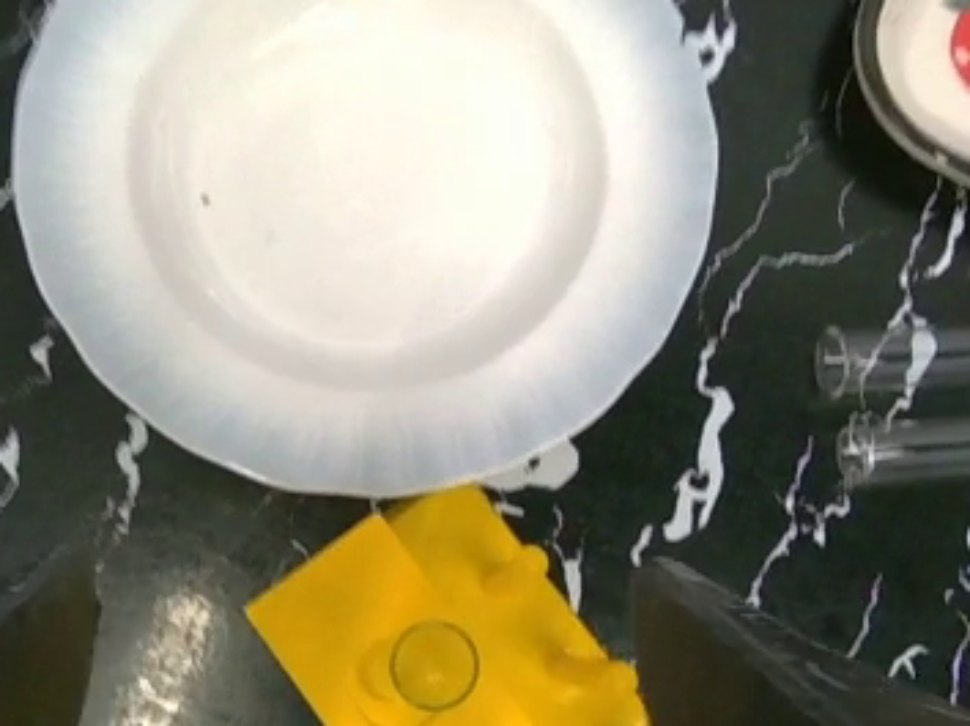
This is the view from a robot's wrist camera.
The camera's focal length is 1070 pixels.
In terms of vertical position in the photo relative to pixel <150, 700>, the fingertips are further up.
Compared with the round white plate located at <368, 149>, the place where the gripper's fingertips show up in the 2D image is lower.
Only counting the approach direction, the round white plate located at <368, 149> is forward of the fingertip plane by 0.214 m.
